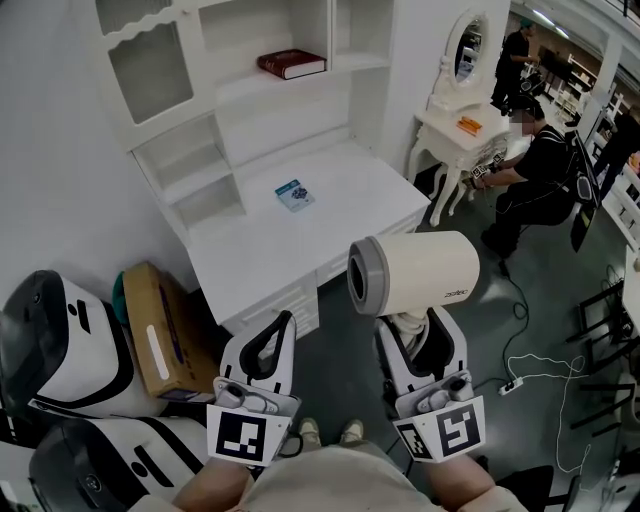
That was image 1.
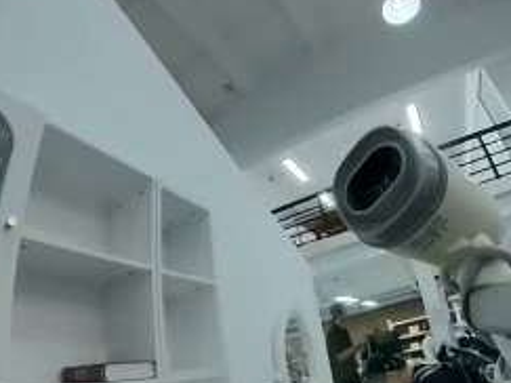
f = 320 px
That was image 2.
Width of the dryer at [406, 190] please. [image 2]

90 mm.

